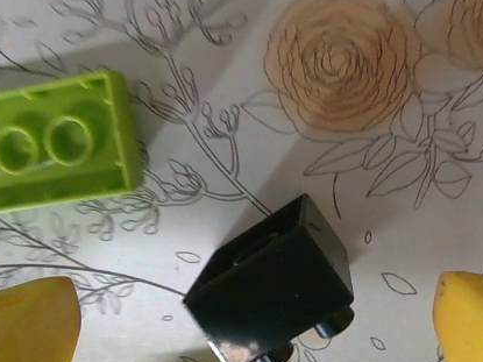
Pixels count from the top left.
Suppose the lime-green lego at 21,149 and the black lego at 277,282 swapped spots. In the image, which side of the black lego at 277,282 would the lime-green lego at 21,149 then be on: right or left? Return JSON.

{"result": "right"}

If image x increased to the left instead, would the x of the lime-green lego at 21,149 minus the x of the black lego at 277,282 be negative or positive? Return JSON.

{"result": "positive"}

